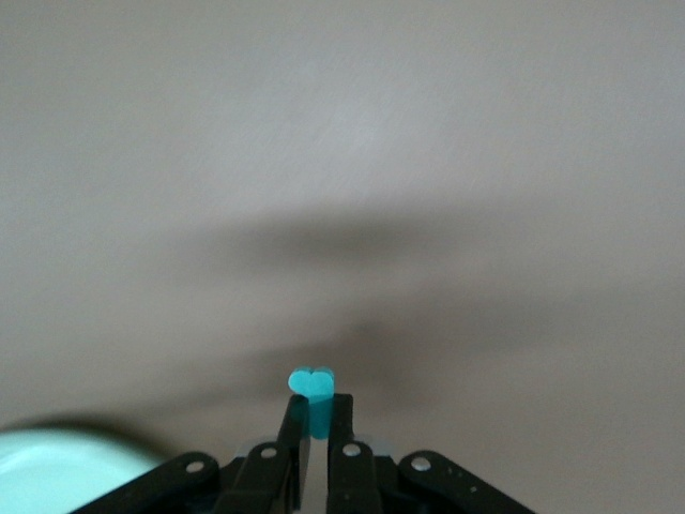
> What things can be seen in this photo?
black gripper, small teal heart-topped object, pale teal rounded object, grey surface
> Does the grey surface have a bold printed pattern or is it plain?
The grey surface looks plain, with only soft, blurry shadows across it.
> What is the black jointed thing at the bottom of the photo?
a robot gripper
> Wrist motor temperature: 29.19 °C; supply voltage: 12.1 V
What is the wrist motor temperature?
The wrist motor temperature is 29.19 °C.
> Estimate the distance from the camera to the spot at 500,291.
The spot at 500,291 sits about 0.237m away.
> Of the spot at pixel 313,382 and the spot at 459,160, which lies nearer to the camera?
Pretty sure it's the spot at pixel 313,382.
